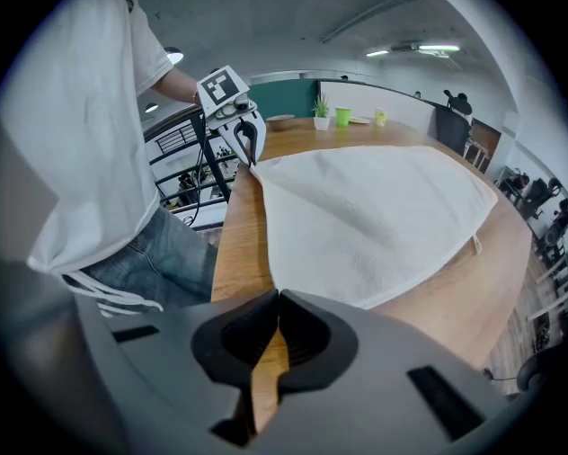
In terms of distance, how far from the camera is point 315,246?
0.481 ft

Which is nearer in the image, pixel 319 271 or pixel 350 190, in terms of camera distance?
pixel 319 271

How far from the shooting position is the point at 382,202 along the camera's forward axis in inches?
6.70

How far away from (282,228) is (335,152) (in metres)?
0.248

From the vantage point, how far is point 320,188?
0.661 ft

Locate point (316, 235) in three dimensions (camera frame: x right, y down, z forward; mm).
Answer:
(38, 9, 153)

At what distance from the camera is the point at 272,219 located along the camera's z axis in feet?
0.570

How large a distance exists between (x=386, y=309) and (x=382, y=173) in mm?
237

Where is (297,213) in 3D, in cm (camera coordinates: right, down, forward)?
(1.7, -1.8, 17.5)

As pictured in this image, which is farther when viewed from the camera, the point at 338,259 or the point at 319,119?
the point at 319,119

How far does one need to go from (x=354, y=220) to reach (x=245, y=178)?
0.220 metres

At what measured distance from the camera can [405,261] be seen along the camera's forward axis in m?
0.116

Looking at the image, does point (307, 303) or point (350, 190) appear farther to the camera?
point (350, 190)

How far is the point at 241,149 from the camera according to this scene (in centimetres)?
24.6

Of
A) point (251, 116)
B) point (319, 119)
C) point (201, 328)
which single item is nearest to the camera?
point (201, 328)

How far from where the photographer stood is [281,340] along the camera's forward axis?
0.324 ft

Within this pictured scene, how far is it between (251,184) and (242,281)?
17.8cm

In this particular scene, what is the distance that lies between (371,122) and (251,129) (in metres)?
0.685

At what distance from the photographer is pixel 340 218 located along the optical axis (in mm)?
164

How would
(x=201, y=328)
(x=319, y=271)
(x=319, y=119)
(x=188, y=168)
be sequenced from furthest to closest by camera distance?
(x=188, y=168)
(x=319, y=119)
(x=319, y=271)
(x=201, y=328)

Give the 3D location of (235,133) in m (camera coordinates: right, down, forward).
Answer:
(-0.099, -0.191, 0.232)

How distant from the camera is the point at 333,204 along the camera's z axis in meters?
0.178

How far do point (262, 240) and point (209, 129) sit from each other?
0.810 ft
